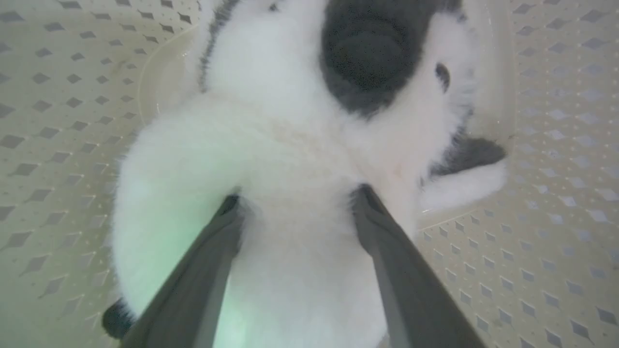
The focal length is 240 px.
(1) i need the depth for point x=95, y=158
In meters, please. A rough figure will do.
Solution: 0.14
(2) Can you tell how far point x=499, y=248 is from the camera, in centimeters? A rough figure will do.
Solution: 14
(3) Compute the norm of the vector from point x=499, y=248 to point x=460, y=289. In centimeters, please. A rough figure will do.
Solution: 4
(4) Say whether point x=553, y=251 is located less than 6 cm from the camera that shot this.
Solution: No
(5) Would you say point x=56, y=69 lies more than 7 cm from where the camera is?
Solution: Yes
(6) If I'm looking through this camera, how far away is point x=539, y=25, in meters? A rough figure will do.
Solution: 0.12
